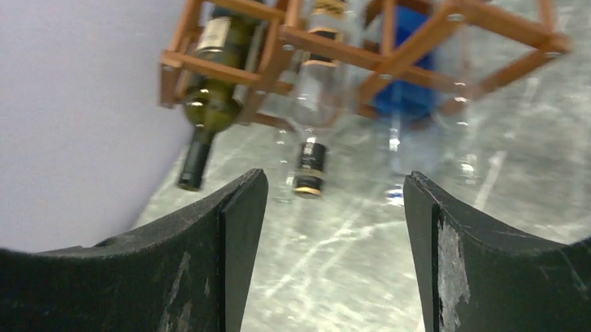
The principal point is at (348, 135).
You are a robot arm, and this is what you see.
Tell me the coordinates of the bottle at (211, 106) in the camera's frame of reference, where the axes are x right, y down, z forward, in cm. (-16.8, -3.5, 43.2)
